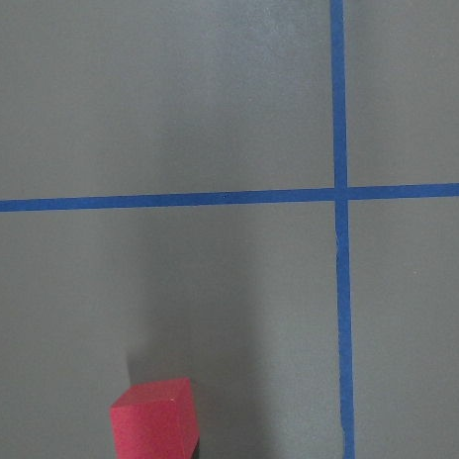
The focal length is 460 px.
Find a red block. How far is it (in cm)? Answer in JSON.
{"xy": [152, 416], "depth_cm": 32.6}
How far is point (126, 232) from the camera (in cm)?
38.6
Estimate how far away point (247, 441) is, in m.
0.371
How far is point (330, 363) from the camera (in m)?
0.363
